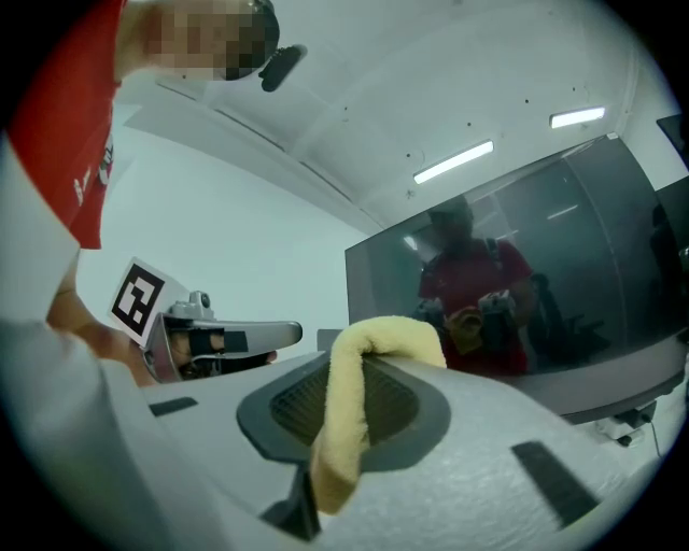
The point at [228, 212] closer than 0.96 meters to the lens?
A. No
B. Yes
A. No
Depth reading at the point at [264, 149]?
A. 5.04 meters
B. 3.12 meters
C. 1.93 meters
C. 1.93 meters
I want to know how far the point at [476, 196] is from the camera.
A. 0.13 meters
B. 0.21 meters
B. 0.21 meters
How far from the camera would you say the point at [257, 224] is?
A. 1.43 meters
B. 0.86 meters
A. 1.43 meters
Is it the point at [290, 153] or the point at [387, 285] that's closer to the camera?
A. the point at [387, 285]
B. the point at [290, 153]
A. the point at [387, 285]
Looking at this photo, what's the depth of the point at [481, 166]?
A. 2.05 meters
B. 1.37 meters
A. 2.05 meters
